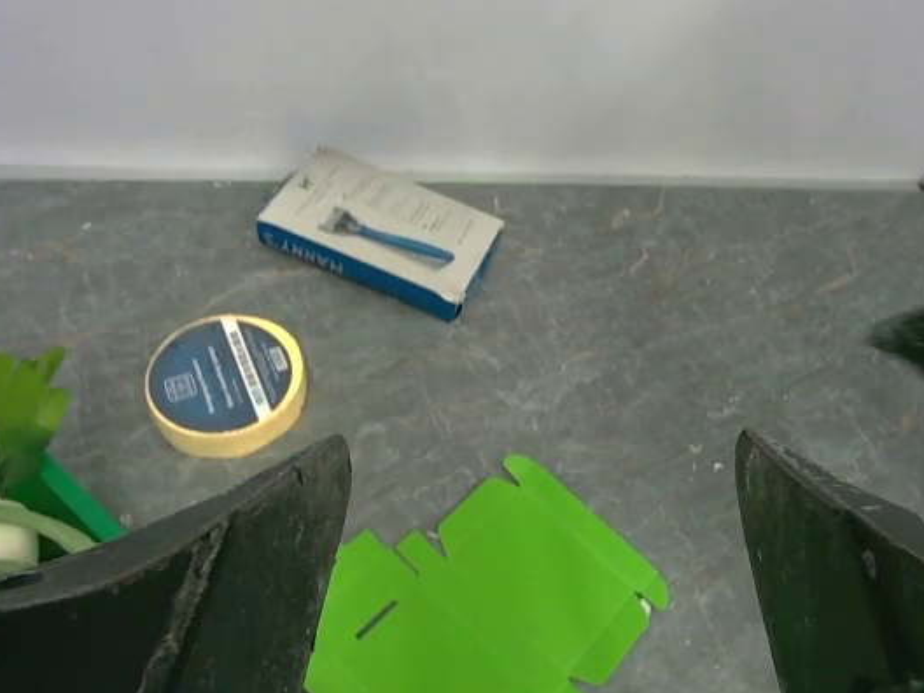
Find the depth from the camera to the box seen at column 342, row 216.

60.4 cm

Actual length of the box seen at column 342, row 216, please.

19.4 cm

